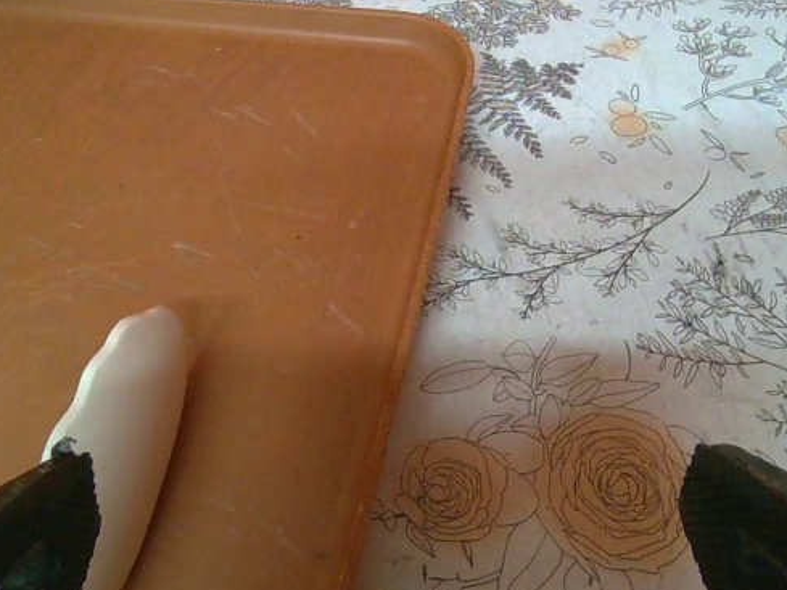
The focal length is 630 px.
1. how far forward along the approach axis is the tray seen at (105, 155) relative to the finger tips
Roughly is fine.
0.15 m ahead.
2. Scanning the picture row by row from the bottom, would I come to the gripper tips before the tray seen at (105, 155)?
Yes.
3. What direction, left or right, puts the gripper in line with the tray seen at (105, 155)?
The answer is left.
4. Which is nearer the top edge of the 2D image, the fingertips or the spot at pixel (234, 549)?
The fingertips are nearer the top of the 2D image than the spot at pixel (234, 549).
